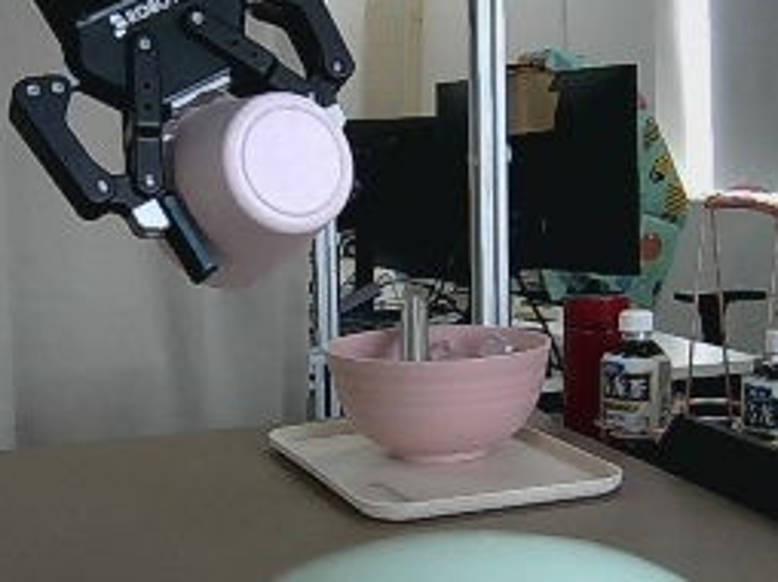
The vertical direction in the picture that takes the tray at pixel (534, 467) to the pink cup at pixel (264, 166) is up.
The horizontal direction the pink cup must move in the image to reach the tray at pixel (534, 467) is right.
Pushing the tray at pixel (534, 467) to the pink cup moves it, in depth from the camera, closer
